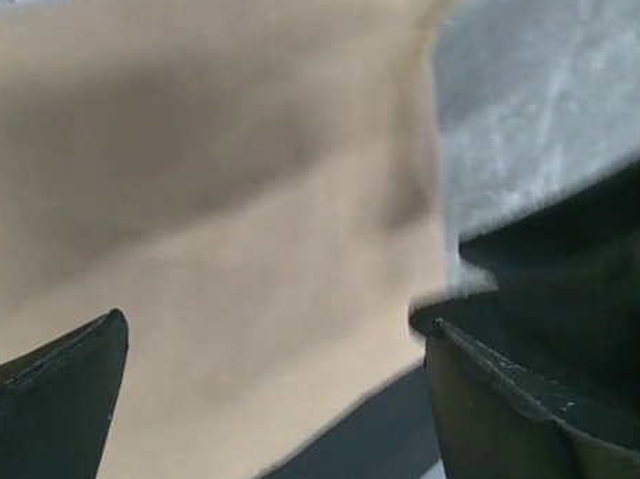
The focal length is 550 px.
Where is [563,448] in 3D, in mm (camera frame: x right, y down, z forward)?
(33, 28, 73)

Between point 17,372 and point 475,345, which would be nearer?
point 17,372

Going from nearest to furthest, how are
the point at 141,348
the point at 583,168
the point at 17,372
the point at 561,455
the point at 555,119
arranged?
1. the point at 561,455
2. the point at 17,372
3. the point at 141,348
4. the point at 555,119
5. the point at 583,168

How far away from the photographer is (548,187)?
355mm

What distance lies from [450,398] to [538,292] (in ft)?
0.144

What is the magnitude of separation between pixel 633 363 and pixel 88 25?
17.7 cm

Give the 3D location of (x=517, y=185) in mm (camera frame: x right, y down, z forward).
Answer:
(118, -32, 334)

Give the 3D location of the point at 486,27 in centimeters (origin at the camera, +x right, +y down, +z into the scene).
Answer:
(8.0, -10.2, 27.0)

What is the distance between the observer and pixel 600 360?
144 mm

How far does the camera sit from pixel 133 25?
168 millimetres

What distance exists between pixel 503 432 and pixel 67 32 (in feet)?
0.513

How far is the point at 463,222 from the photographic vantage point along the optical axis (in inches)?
12.44

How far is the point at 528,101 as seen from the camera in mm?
310

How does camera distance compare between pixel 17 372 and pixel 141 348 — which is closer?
pixel 17 372

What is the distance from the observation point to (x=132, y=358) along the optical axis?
20.2 centimetres

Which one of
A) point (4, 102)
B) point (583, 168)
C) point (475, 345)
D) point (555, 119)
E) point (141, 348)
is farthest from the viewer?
point (583, 168)

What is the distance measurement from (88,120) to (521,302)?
141 millimetres

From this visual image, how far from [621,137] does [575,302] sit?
292mm

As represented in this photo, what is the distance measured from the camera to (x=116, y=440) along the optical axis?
7.89 inches

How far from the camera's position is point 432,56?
256 mm

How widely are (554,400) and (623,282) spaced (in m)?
0.058

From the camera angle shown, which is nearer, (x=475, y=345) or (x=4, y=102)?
(x=475, y=345)

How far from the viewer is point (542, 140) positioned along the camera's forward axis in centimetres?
33.2
